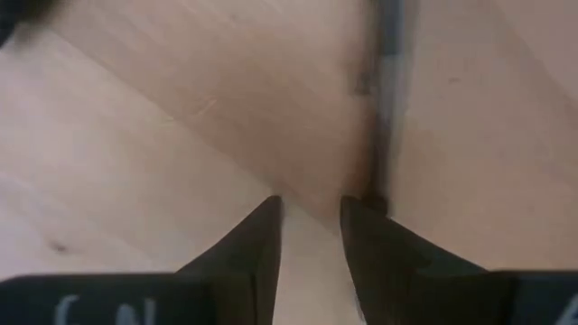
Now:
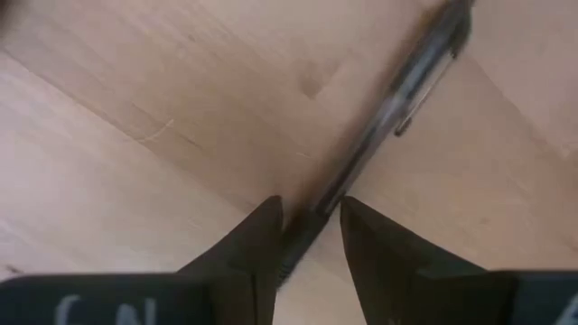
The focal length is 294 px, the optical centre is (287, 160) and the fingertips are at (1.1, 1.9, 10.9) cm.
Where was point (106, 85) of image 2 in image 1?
[152, 65]
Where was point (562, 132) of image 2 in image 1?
out of view
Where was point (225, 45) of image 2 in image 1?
[265, 24]
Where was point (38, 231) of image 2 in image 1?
[81, 210]
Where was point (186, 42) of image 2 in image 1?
[229, 22]
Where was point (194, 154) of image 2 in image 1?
[231, 133]
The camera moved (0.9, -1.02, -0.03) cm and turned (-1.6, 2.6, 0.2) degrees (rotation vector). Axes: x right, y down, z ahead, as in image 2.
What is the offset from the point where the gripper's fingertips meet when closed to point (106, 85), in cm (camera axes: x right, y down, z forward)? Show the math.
In image 1: (152, 65)
Lens distortion: small
With the camera's turn undone = (152, 65) rotated by (1.6, -2.6, -0.2) degrees = (134, 54)
Disparity in y = 54 - 85 = -31 px
Pixels from centre = 54 - 160 = -106 px
Depth = (focal length · move down - pixels from centre · move ahead) / disparity = (294 · (-1.02) - (-106) · (-0.03)) / (-31) = (-299.88 - 3.18) / (-31) = -303.06 / (-31) = 9.8 cm
Right of the camera = (x - centre x) · depth / focal length = (106 - 287) · 9.8 / 294 = -6.0 cm
Down from the camera = (y - centre y) · depth / focal length = (85 - 160) · 9.8 / 294 = -2.5 cm
Offset = (right, down, depth) - fingertips = (-6.0, -2.5, 9.8) - (1.1, 1.9, 10.9) = (-7.1, -4.4, -1.1) cm
Between the fingers? no
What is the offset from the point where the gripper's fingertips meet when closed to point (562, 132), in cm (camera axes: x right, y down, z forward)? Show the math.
In image 1: out of view, so can't triangulate
Depth by eye ≈ 12.8 cm
Right of the camera = (x - centre x) · depth / focal length = (562 - 287) · 12.8 / 294 = 12.0 cm
Down from the camera = (y - centre y) · depth / focal length = (132 - 160) · 12.8 / 294 = -1.2 cm
Offset = (right, down, depth) - fingertips = (12.0, -1.2, 12.8) - (1.1, 1.9, 10.9) = (10.9, -3.1, 1.9) cm
Between the fingers? no
